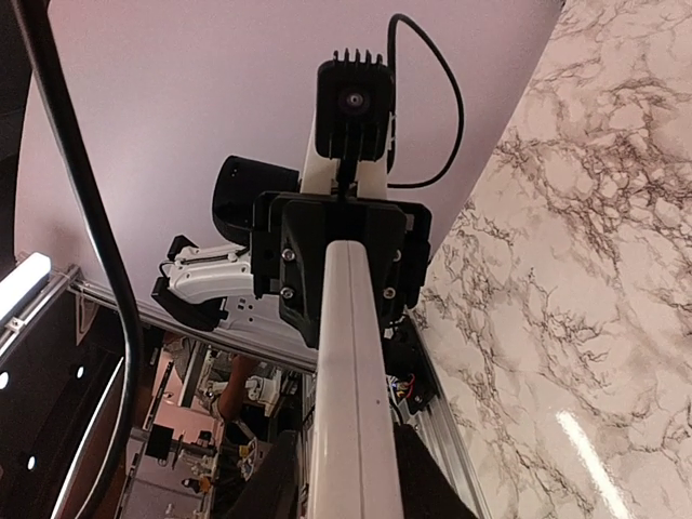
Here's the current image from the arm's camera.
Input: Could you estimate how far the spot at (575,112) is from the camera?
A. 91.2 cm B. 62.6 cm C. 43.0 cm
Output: C
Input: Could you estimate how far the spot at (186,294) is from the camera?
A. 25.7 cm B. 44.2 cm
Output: B
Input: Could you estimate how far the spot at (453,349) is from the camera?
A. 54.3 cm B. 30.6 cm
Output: A
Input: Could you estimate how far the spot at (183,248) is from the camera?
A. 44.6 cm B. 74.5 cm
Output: A
